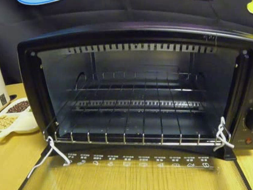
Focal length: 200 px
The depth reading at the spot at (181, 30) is 190 mm.
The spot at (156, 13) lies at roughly 674 mm from the camera.
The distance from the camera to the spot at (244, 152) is 279 mm.
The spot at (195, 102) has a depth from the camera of 357 mm.
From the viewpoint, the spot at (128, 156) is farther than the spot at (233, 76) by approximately 77 mm.
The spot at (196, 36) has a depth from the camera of 191 mm.
